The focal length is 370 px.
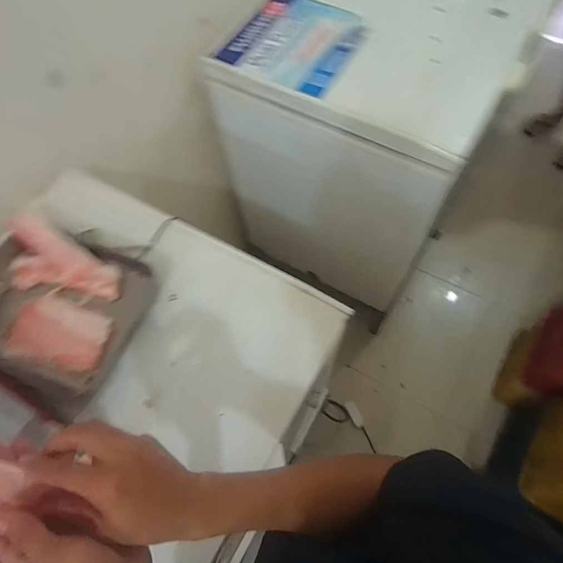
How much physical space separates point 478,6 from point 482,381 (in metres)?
1.215

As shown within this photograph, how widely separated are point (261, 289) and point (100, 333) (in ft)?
0.923

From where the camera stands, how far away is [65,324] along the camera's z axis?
0.634 meters

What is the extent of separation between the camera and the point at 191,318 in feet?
2.081

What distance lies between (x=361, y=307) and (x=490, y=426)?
692 mm

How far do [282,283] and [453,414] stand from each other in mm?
1169

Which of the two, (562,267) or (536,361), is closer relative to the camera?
(536,361)

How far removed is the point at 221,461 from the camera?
528mm

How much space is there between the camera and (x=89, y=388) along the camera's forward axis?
0.579m

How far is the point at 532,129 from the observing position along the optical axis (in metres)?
2.104

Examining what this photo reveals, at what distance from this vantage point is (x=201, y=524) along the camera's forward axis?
32.0 cm

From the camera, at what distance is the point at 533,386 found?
4.268 ft

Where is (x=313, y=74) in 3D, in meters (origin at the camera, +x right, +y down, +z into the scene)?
(0.072, -0.454, 0.881)

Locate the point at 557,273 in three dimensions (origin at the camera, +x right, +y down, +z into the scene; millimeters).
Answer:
(1355, -28, 1799)

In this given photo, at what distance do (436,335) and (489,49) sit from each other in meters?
0.992

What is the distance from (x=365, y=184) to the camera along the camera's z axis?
144.5 cm

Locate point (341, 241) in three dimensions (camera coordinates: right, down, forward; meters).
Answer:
(0.250, -0.155, 1.561)

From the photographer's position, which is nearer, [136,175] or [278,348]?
[278,348]

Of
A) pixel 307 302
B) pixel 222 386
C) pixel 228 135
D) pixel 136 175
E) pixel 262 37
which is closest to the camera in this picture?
pixel 222 386

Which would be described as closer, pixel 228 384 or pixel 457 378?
pixel 228 384

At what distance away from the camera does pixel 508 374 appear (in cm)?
149.8

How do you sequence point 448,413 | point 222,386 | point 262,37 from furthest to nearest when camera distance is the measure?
point 448,413
point 262,37
point 222,386

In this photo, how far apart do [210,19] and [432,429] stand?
1562 millimetres
